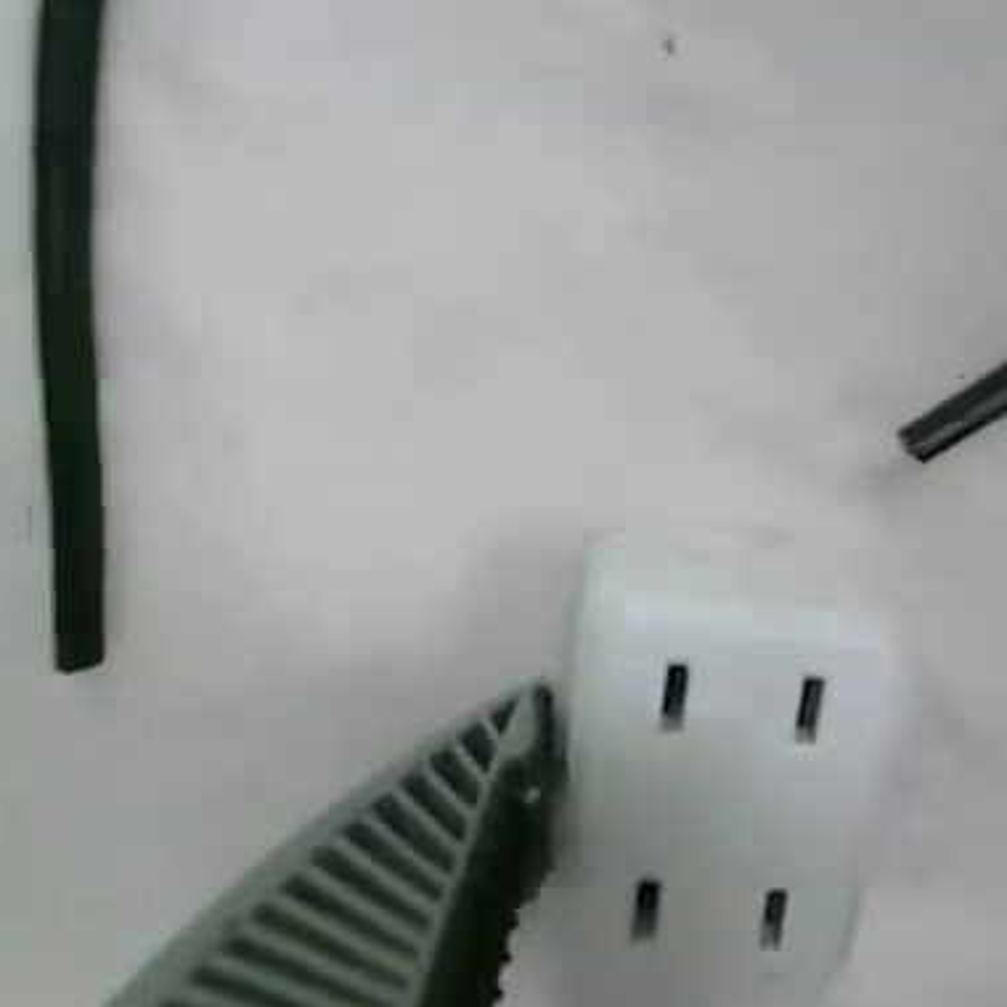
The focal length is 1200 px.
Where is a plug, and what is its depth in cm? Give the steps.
Position in the image: (740, 690)
Endpoints: (567, 797), (874, 817)
Size in the image = √((874 − 567)² + (817 − 797)²) = 308 px
Actual size ≈ 2.9 cm
Depth = focal length × actual size / size in the image = 1200 × 2.9 / 308 = 11.3 cm
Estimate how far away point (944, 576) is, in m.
0.115
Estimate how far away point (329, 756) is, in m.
0.126
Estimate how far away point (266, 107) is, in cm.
9.6
